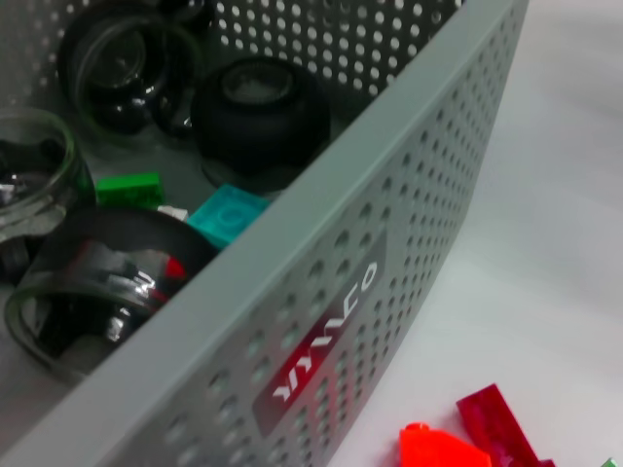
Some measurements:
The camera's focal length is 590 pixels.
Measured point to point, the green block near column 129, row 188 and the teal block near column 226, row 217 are 54mm apart.
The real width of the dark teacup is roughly 71mm.
